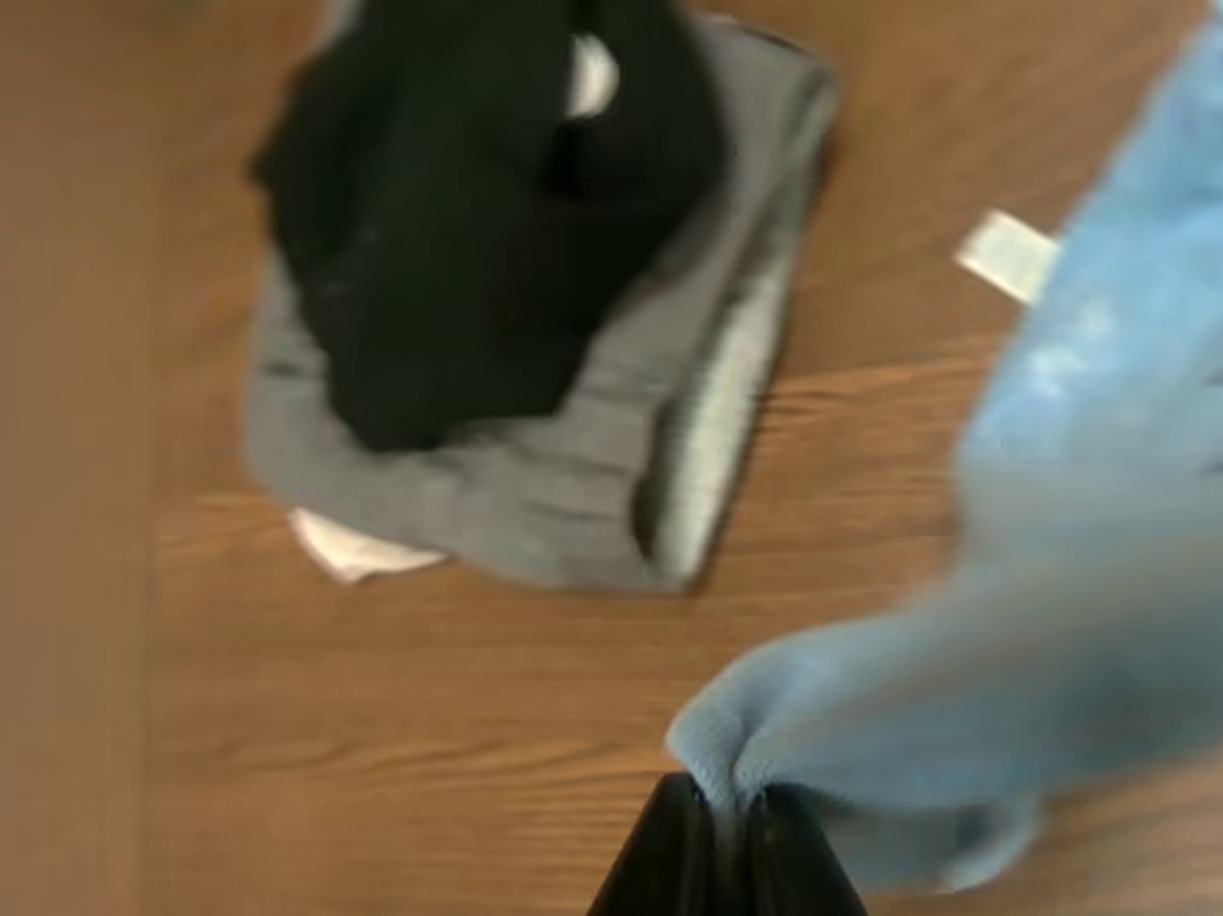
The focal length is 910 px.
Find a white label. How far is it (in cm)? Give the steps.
Location: (1006, 252)
Edges: (972, 234), (1045, 275)
Apparent span = √((1045 - 972)² + (275 - 234)²) = 84 px
True span ≈ 3.6 cm
Depth = focal length × true span / apparent span = 910 × 3.6 / 84 = 39.0 cm
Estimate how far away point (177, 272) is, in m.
0.64
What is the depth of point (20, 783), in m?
0.55
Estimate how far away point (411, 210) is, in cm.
32.2
